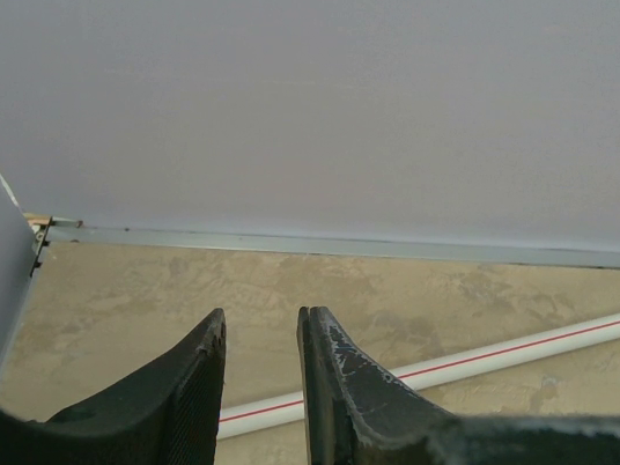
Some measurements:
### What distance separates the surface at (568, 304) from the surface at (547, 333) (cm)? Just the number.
6

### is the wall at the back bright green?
no, the wall is a plain grey.

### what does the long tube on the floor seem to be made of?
it looks like plastic.

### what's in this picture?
a white pipe with a red stripe lies on a tan, blotchy floor in front of a plain grey wall, with dark gripper fingers at the bottom.

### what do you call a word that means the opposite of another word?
an antonym

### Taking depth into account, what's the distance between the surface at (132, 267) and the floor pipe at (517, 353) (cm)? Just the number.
43

